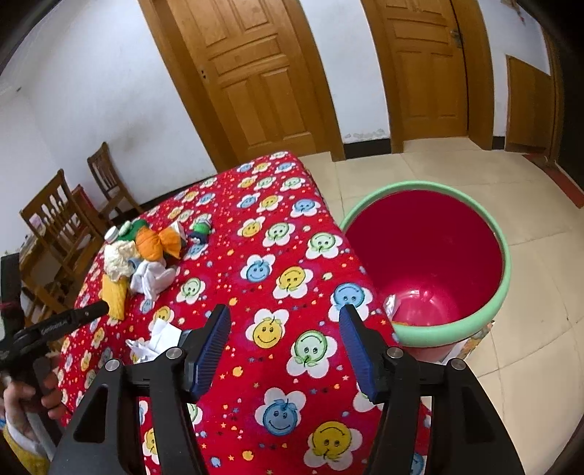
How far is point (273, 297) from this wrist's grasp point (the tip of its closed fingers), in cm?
7.8

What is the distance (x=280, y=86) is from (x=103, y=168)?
69.55 inches

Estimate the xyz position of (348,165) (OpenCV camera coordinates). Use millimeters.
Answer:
(420, -579, 1435)

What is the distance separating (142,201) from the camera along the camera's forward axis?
1917 mm

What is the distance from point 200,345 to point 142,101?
193.6 centimetres

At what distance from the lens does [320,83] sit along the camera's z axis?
3.639 feet

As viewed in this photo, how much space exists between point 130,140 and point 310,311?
2092 mm

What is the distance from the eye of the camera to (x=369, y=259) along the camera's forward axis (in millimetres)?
389

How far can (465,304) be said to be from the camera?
0.994 feet

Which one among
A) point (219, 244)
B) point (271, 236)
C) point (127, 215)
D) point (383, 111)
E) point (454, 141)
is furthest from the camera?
point (127, 215)

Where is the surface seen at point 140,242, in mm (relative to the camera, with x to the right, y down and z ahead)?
(-188, -10, 246)

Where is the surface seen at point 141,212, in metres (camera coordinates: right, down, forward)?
(-1.458, -0.379, 1.891)

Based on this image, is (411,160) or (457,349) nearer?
(457,349)

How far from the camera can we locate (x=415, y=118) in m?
1.352

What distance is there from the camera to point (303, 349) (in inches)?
6.36

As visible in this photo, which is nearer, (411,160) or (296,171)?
(296,171)

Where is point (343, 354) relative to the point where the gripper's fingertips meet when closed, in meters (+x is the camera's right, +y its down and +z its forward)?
(0.040, 0.040, 0.019)

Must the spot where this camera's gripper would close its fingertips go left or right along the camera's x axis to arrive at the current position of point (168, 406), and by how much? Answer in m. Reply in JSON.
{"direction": "left", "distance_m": 0.036}

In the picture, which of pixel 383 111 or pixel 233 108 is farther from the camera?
pixel 233 108

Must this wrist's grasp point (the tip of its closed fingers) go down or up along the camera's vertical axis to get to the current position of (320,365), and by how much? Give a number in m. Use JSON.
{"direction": "down", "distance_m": 0.048}

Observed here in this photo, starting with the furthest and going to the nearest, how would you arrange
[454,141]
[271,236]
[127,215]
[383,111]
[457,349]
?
1. [127,215]
2. [454,141]
3. [383,111]
4. [457,349]
5. [271,236]

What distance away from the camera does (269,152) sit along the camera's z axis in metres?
1.721

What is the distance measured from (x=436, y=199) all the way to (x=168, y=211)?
20.02 inches

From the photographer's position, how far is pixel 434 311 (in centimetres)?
37.3

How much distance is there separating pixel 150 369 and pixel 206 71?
1.885 meters

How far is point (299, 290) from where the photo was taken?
20.1 cm

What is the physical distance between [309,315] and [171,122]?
5.852 feet
